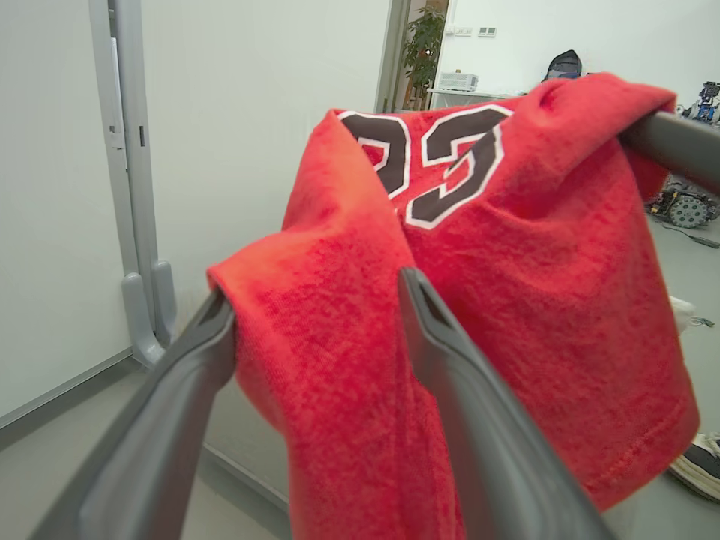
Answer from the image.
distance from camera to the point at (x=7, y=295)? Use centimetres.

Approx. 45 cm

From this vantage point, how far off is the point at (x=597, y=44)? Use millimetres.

Approx. 3078 mm

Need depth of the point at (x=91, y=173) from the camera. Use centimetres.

Approx. 51 cm

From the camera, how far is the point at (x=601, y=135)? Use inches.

Approx. 5 in

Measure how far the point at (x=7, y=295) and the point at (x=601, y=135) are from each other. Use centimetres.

Approx. 66 cm

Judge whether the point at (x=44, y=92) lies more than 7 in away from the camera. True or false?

True

